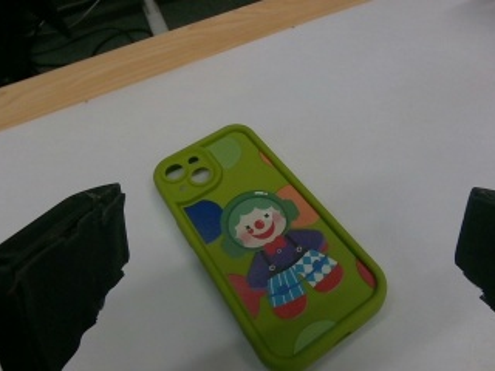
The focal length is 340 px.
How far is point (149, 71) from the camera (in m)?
0.335
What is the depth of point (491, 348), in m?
0.159
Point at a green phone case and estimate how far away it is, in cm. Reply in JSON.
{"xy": [269, 245], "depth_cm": 18.8}
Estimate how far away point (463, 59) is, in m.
0.273
